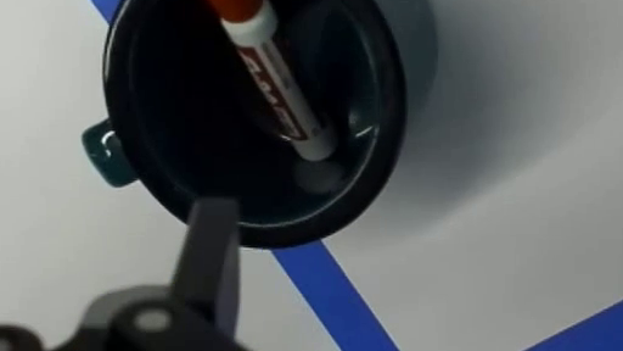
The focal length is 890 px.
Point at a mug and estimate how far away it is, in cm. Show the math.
Pixel: (190, 138)
Edge pixels: (116, 8), (402, 135)
Span in the image = sqrt((402 - 116)**2 + (135 - 8)**2) = 313 px
Real span ~ 10.1 cm
Depth = focal length * real span / span in the image = 890 * 10.1 / 313 = 28.7 cm
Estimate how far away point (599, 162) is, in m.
0.351
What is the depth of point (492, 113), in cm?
35.8
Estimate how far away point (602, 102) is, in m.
0.345
